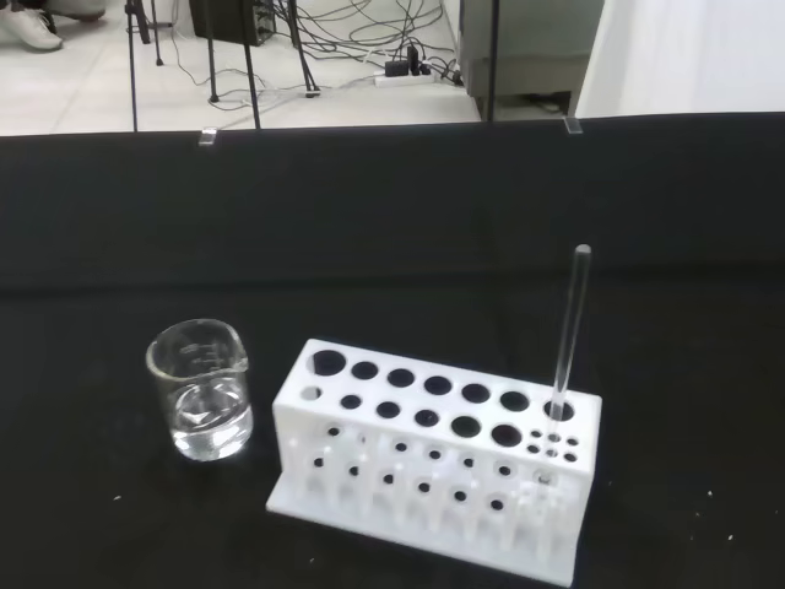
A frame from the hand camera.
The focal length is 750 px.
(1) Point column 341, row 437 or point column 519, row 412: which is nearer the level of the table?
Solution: point column 341, row 437
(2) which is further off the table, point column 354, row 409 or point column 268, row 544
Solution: point column 354, row 409
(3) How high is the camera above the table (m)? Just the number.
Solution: 0.498
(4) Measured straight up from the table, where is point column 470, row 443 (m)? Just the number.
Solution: 0.088
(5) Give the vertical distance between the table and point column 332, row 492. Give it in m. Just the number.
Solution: 0.021
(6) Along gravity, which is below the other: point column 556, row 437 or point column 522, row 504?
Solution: point column 522, row 504
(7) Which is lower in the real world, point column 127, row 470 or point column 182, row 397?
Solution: point column 127, row 470
